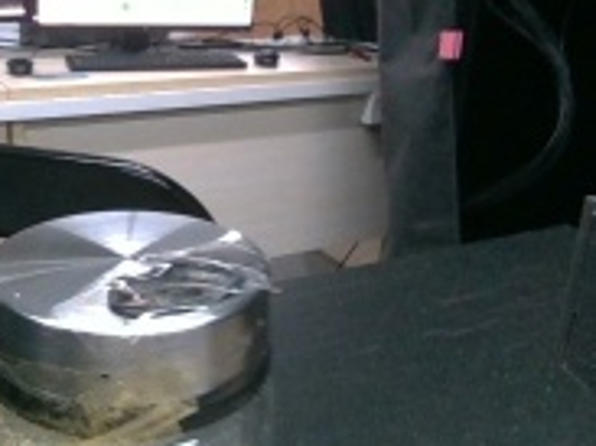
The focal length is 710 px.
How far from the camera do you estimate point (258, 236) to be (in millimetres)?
1820

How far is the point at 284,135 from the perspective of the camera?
1.756 metres

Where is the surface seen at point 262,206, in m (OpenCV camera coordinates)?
(-0.095, -0.042, 1.791)

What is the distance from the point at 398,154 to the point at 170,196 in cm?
78.4

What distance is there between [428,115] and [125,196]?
808 millimetres

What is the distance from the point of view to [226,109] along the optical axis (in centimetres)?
163.2

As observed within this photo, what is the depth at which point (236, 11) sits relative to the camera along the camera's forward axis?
1.853 m

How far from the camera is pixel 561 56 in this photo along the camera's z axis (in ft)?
5.000

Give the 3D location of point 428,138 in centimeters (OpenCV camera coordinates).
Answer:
(25.9, -17.7, 153.7)

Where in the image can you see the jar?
(125, 389)

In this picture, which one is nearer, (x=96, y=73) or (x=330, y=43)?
(x=96, y=73)

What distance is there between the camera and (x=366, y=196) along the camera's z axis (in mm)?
1986

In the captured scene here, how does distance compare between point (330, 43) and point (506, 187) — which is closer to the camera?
point (506, 187)

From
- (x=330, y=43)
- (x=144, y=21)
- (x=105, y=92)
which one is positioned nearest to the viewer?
(x=105, y=92)

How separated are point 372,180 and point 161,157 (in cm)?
64.1

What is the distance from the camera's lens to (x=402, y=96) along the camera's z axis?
5.056 ft

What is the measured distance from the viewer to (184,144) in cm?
160.1

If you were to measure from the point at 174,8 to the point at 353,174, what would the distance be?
63.8cm
